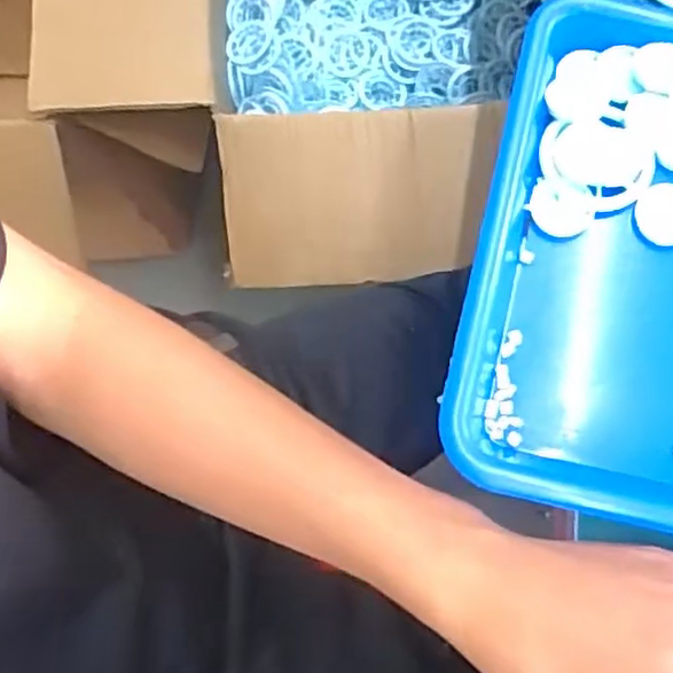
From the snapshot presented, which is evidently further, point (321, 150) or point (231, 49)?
point (231, 49)

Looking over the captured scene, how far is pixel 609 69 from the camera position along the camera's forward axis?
35.5 cm

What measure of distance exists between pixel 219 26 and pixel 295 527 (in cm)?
95.5

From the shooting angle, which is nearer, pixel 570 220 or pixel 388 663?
pixel 570 220

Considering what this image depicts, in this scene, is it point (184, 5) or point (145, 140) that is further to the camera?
point (184, 5)

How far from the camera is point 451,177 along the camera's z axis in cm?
71.6

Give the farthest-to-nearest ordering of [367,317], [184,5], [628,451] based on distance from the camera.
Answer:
[184,5]
[367,317]
[628,451]

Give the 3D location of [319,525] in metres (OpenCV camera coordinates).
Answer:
(-0.006, 0.080, 0.319)

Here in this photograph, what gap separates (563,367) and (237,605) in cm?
31.2

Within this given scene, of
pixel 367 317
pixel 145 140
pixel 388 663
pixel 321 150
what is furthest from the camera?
pixel 145 140

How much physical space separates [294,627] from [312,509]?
26.4 centimetres

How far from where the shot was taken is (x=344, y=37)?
0.897 metres

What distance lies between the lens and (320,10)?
0.904 m

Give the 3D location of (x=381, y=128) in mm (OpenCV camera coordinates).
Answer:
(46, -208, 725)

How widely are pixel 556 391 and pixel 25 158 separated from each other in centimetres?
63.9

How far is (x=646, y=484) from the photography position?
0.323 meters

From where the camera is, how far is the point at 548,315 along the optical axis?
13.58 inches

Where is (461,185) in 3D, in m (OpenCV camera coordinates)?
(0.125, -0.151, 0.714)

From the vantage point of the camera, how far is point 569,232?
35.2 cm

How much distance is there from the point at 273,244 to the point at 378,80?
0.876 ft

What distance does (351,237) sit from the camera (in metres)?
0.760

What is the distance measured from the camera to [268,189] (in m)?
0.764

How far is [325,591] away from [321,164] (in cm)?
41.1
